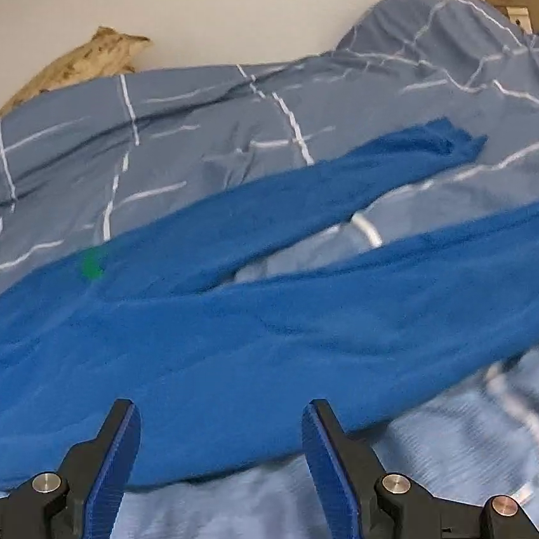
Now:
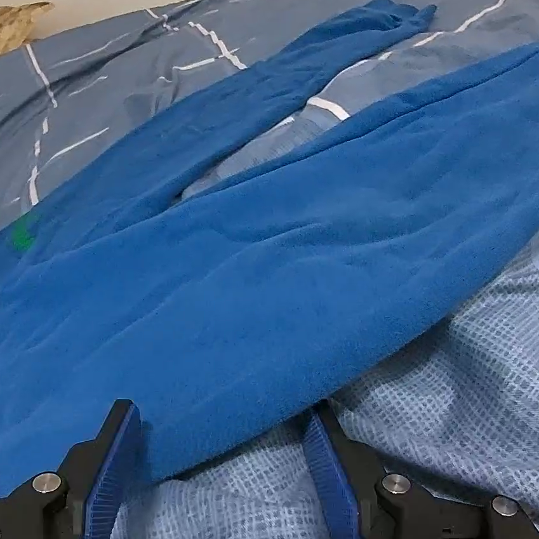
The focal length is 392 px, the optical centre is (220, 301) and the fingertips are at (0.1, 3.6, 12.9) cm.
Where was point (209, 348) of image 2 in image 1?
[227, 406]
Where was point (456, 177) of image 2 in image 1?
[435, 319]
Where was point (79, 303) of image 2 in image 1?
[138, 345]
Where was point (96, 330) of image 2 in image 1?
[148, 370]
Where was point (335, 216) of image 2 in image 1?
[339, 330]
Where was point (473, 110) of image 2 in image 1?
[469, 262]
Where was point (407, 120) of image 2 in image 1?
[419, 259]
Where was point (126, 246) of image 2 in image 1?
[181, 310]
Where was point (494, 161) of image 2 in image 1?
[468, 311]
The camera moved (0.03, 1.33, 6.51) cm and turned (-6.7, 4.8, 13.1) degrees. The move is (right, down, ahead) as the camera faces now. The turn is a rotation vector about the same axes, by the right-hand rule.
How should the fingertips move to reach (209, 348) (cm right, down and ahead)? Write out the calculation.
In image 1: (227, 406)
Lens distortion: small
With the camera's turn undone = (227, 406) rotated by (6.7, -4.8, -13.1) degrees = (213, 358)
Parallax in y = 358 - 348 = 10 px
Pixels from centre = 358 - 301 = 57 px
Depth = (focal length · move down - pixels from centre · move ahead) / parallax = (392 · 1.33 - 57 · 6.51) / 10 = (521.36 - 371.07) / 10 = 150.29 / 10 = 15.0 cm
Right of the camera = (x - centre x) · depth / focal length = (209 - 220) · 15.0 / 392 = -0.4 cm
Down from the camera = (y - centre y) · depth / focal length = (348 - 301) · 15.0 / 392 = 1.8 cm
Offset = (right, down, depth) - fingertips = (-0.4, 1.8, 15.0) - (0.1, 3.6, 12.9) = (-0.5, -1.8, 2.1) cm
Is that point where the fingertips would close? no
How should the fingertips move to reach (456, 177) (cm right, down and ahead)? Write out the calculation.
In image 1: (435, 319)
Lens distortion: too large to triangulate
Depth by eye ≈ 13.3 cm
Right of the camera ≈ 9.6 cm
Down from the camera ≈ -5.1 cm
Offset = (right, down, depth) - fingertips = (9.6, -5.1, 13.3) - (0.1, 3.6, 12.9) = (9.5, -8.7, 0.4) cm
Is that point where the fingertips would close? no
